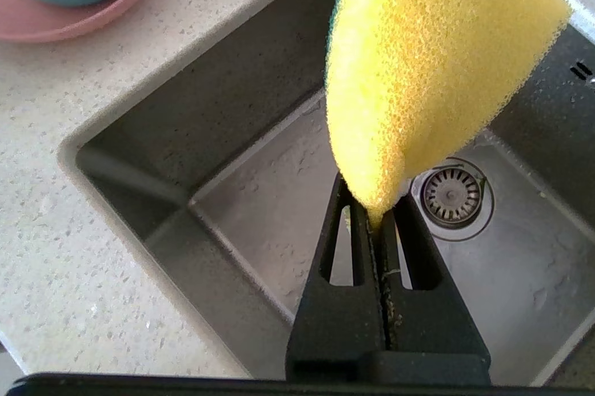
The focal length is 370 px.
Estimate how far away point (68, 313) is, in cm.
25.6
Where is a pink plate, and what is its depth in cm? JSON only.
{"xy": [8, 17], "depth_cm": 28.5}
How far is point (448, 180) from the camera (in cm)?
52.8
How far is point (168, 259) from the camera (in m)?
0.43
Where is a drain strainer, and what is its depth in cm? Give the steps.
Pixel: (452, 188)
Endpoints: (433, 220), (469, 173)
Apparent size = √((469 − 433)² + (220 − 173)²) = 59 px
True size ≈ 8.8 cm
Distance = focal length × true size ÷ apparent size = 370 × 8.8 ÷ 59 = 55.2 cm
